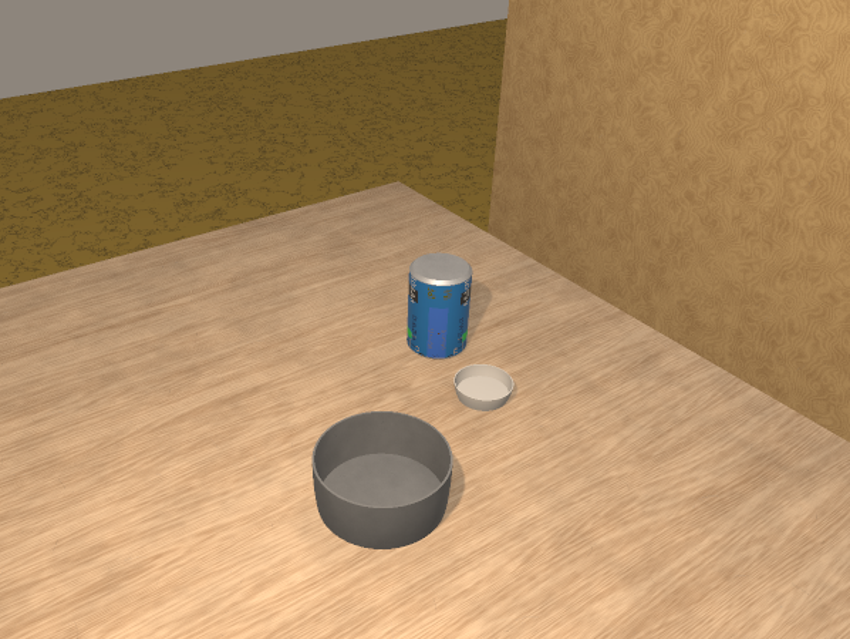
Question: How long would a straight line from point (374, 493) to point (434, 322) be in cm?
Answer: 23.8 centimetres

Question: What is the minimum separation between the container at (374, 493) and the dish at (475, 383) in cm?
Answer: 10.0 centimetres

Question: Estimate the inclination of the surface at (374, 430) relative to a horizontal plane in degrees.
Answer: 88 degrees

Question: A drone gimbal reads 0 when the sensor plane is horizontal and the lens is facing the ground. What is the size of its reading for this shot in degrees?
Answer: 57 degrees

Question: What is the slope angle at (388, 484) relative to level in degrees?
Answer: 0 degrees

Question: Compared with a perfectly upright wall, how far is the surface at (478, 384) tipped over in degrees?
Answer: 90 degrees

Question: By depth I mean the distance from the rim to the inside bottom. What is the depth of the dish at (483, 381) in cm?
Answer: 1.4 centimetres

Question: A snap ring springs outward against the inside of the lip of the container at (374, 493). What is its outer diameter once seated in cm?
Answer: 12.6 centimetres

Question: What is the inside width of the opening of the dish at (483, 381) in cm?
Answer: 6.5 centimetres

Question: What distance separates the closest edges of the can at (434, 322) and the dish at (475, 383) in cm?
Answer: 4.1 centimetres

